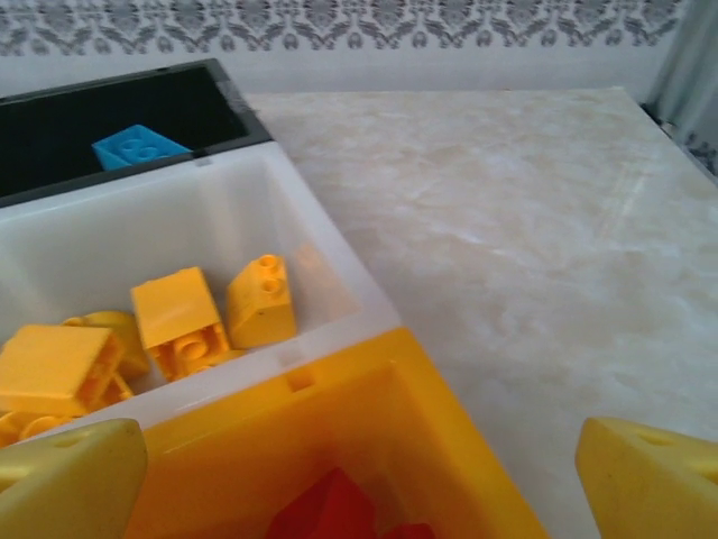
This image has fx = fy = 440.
Comparing the white bin at (169, 225) with the orange bin at (338, 417), the object at greater depth is the white bin.
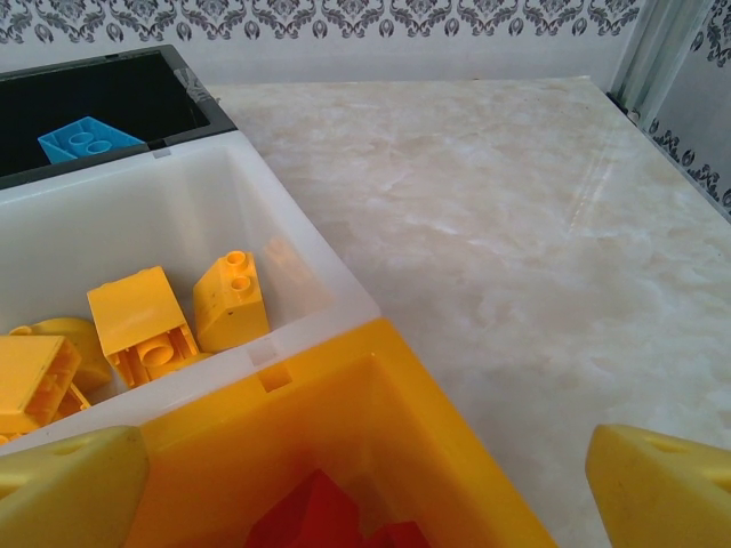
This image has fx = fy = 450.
Comparing pixel (438, 83) with the orange bin at (388, 393), the object at greater depth is pixel (438, 83).
